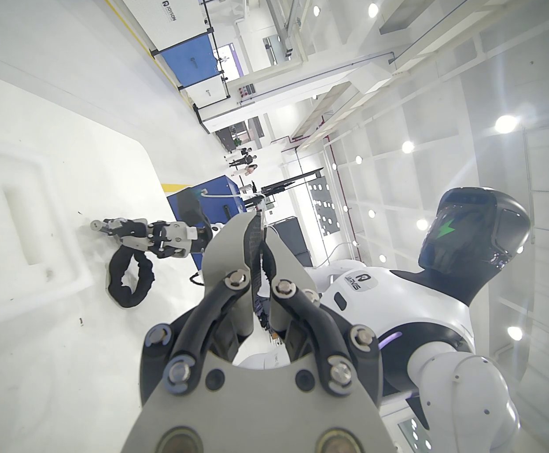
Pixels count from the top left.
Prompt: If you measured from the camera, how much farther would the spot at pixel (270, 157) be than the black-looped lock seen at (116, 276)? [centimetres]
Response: 654

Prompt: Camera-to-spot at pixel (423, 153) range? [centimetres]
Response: 380

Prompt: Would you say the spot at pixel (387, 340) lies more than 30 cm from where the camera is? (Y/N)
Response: Y.

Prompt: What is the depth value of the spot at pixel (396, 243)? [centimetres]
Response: 519

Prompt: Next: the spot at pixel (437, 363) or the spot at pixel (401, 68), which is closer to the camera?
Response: spot at pixel (437, 363)

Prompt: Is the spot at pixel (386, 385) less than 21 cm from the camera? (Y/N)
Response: N.

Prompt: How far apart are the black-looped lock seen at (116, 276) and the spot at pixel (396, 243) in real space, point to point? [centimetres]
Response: 583

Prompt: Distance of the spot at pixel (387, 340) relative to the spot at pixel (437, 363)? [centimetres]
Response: 9

